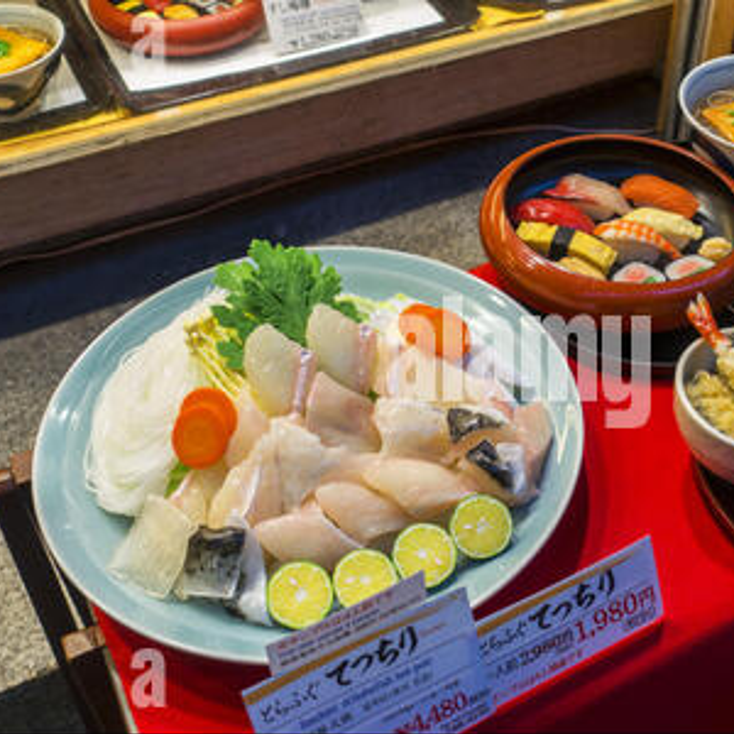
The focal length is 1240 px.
[request] Not the pixel distance, the real one: how far is the white price card near x=385, y=678 from the spot at pixel x=617, y=201?
a. 28.9 centimeters
b. 47.7 centimeters
c. 78.8 centimeters
d. 17.5 centimeters
[reply] b.
[request] Work out whether the brown ceramic bowl near x=615, y=170 or the white price card near x=385, y=678 is the more distant one.
a. the brown ceramic bowl
b. the white price card
[reply] a.
[request] Depth check: which is nearer the camera, the spot at pixel x=617, y=201 or the spot at pixel x=392, y=524?
a. the spot at pixel x=392, y=524
b. the spot at pixel x=617, y=201
[reply] a.
[request] If you measured straight from the green leaf garnish near x=275, y=294 to the brown ceramic bowl near x=615, y=170 with a ruler, what would you get?
a. 15.1 centimeters
b. 6.9 centimeters
c. 33.0 centimeters
[reply] c.
